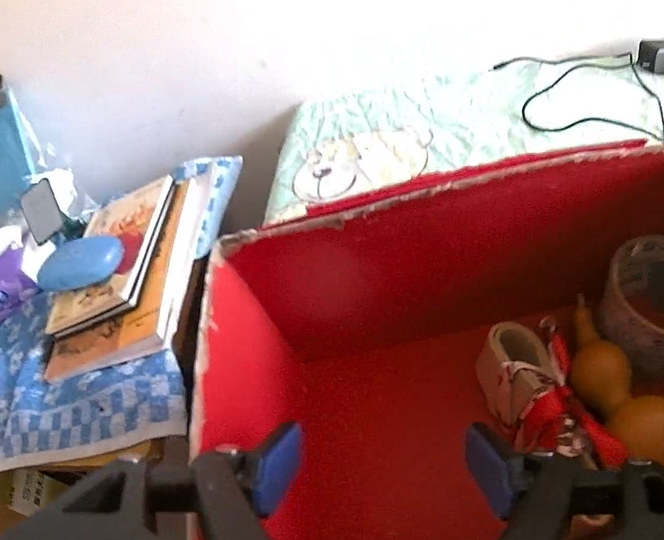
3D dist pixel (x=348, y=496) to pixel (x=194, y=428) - 12.7 cm
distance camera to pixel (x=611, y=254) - 23.9 cm
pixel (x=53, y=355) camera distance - 43.5 cm
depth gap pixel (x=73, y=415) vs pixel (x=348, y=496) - 13.7 cm
